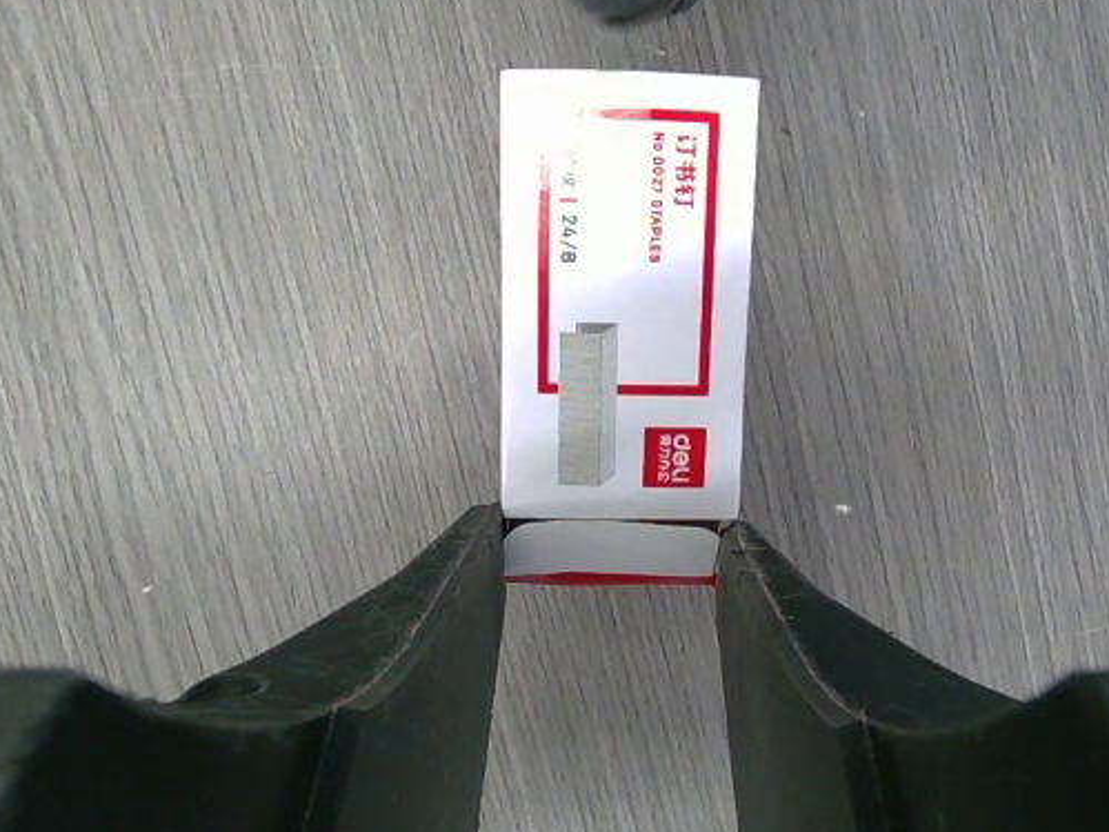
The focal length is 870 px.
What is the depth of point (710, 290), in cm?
13.0
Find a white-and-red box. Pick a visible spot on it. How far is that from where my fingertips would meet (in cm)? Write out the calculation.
Where the fingertips would meet: pixel (609, 538), depth ~ 14.9 cm
White-and-red box: pixel (625, 167), depth ~ 12.7 cm
Ahead = object depth - fingertip depth = 12.7 - 14.9 = -2.2 cm
Right of the fingertips ~ 0.3 cm
Down from the fingertips ~ -5.7 cm
Straight-line distance = sqrt(ahead**2 + right**2 + down**2) = sqrt((-2.2)**2 + 0.3**2 + (-5.7)**2) = 6.1 cm
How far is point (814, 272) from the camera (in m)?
0.203
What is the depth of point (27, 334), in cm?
17.9
